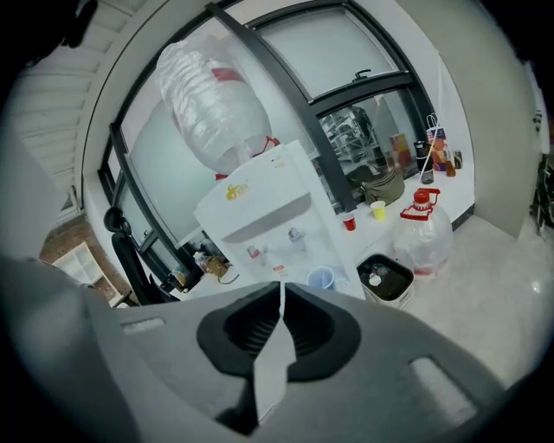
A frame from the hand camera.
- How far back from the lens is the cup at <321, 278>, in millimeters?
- Roughly 332 mm.
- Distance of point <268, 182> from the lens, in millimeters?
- 245 mm.
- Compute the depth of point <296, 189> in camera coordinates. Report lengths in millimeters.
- Estimated at 246 mm.
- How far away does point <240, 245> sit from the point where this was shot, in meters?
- I'd estimate 0.351 m.
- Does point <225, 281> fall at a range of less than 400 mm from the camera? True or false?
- False
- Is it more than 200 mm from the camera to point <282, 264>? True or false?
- True
